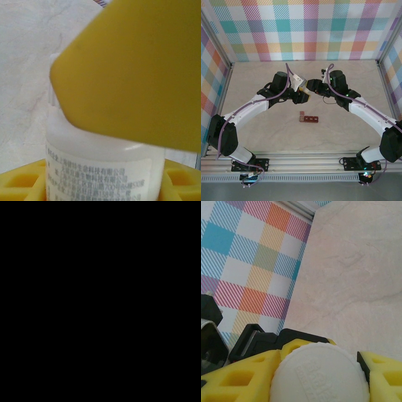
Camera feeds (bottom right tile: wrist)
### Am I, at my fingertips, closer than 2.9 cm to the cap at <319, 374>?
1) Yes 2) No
1) Yes

